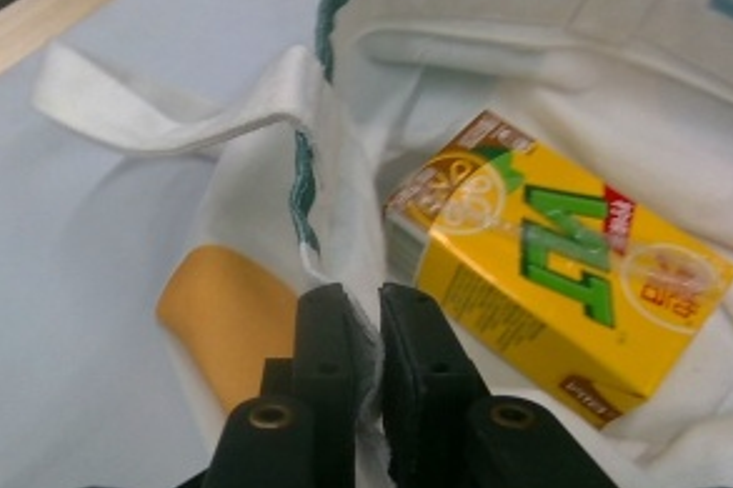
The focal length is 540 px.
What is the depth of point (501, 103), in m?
0.229
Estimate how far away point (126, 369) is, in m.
0.211
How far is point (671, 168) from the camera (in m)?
0.218
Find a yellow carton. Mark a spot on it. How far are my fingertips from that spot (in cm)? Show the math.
Where the fingertips would meet: at (359, 326), depth ≈ 11.2 cm
Yellow carton: at (581, 286), depth ≈ 17.8 cm
Forward = object depth - fingertip depth = 17.8 - 11.2 = 6.6 cm
Right of the fingertips ≈ 8.0 cm
Down from the fingertips ≈ -0.9 cm
Distance = √(forward² + right² + down²) = √(6.6² + 8.0² + (-0.9)²) = 10.4 cm
